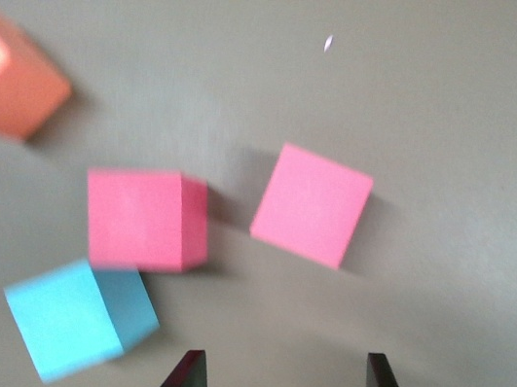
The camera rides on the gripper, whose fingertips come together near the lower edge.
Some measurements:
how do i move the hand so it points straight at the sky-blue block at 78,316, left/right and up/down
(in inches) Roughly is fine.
left by 5 inches; up by 0 inches
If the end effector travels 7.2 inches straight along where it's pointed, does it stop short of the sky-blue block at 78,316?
no
